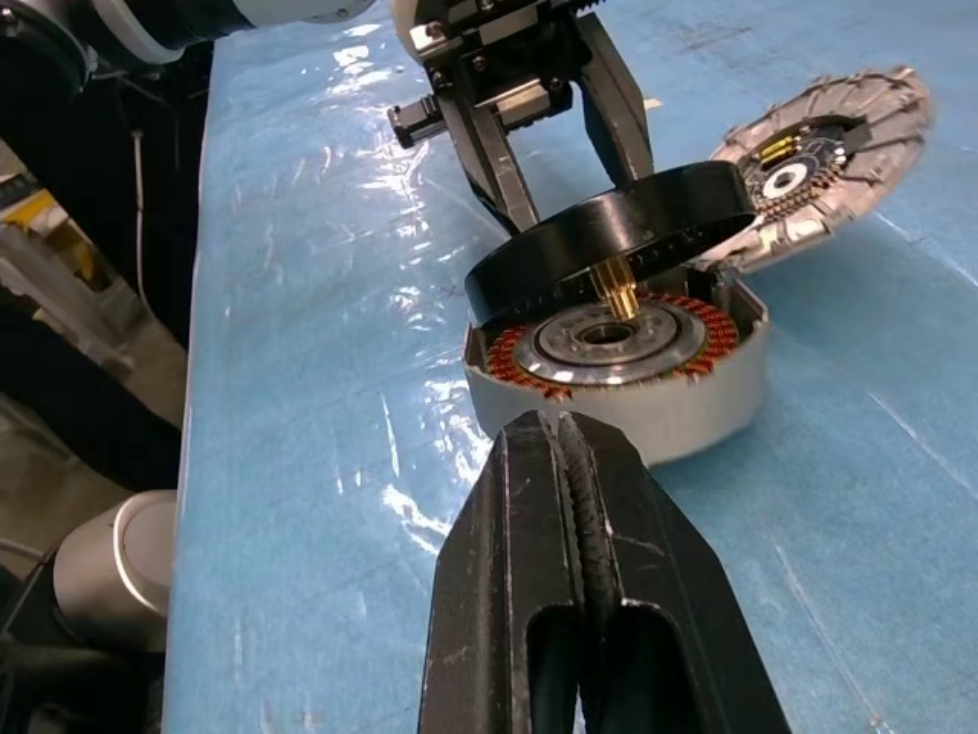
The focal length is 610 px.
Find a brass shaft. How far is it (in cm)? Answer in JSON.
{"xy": [613, 279], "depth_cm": 17.2}
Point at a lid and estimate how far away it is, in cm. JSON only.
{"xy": [833, 149], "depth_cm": 19.3}
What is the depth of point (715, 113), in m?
0.33
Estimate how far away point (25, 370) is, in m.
0.94
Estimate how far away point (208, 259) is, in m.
0.35
